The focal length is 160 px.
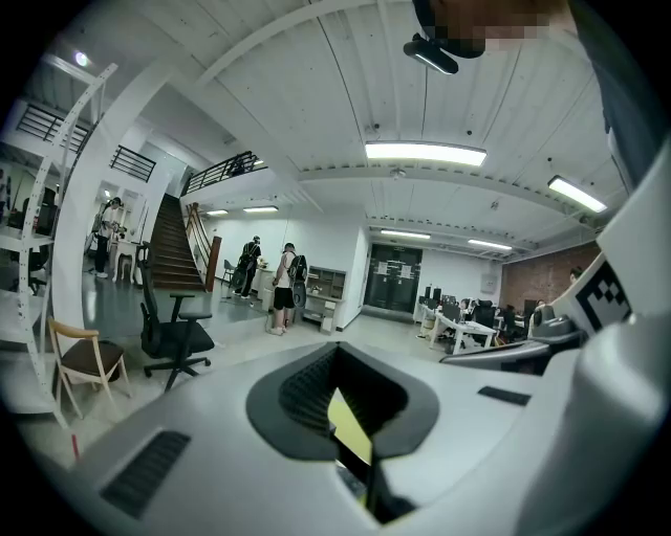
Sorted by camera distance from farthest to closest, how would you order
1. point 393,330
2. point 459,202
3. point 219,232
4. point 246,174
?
point 219,232
point 393,330
point 246,174
point 459,202

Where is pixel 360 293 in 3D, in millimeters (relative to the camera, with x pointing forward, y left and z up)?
(4428, -701, -755)

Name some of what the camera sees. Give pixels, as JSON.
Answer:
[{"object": "black office chair", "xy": [173, 336]}]

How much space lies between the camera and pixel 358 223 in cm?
325.5

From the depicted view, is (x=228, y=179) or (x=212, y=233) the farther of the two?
(x=212, y=233)

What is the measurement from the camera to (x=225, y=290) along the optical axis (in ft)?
10.699

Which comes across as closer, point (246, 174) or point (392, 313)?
point (246, 174)

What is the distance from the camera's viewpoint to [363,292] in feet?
15.812

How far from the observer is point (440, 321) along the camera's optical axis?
302.5cm

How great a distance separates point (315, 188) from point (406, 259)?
3.580 meters

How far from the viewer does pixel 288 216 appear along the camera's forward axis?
3741 mm

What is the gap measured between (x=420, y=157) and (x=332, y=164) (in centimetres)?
133.3

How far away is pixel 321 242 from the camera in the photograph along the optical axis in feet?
11.185

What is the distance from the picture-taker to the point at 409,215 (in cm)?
322.7

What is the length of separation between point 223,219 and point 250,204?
1435 millimetres

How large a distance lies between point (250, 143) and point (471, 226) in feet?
14.453

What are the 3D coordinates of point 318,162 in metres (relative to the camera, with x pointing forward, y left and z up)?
(2.089, 0.258, 1.560)

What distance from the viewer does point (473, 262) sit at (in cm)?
423.8
